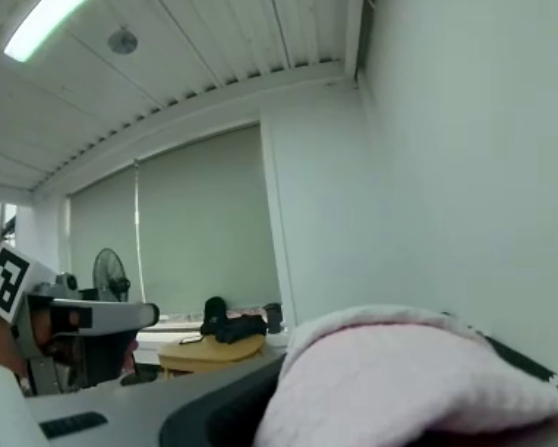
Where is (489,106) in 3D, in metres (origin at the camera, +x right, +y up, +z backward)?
(0.661, 0.410, -0.495)

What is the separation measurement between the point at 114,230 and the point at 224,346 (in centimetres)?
222.7

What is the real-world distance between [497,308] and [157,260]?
9.600 ft

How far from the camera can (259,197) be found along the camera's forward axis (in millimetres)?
2206

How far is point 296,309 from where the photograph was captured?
1806 mm

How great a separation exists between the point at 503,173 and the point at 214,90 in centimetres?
261.9

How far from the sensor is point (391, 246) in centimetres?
166.2

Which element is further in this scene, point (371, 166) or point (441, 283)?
point (371, 166)

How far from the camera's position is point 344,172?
186.8cm

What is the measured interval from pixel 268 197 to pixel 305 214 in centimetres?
37.4

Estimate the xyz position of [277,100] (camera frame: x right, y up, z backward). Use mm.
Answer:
(-36, 1265, -2166)

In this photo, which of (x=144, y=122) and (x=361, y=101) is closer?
(x=361, y=101)

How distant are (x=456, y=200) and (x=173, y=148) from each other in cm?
279.8

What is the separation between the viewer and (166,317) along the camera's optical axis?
234.6 cm

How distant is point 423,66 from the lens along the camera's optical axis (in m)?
0.852

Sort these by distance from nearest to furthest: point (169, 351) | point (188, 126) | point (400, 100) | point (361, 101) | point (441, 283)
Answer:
point (441, 283) < point (400, 100) < point (169, 351) < point (361, 101) < point (188, 126)

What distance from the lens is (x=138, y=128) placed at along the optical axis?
2.502 metres

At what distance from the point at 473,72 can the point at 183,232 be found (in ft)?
8.543

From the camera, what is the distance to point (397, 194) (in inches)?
58.68

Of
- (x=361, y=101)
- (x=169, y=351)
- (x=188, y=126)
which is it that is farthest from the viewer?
(x=188, y=126)

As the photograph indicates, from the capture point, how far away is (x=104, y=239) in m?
2.692

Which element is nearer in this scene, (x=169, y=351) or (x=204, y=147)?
(x=169, y=351)

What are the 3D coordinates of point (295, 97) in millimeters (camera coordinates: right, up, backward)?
(138, 1280, -2120)
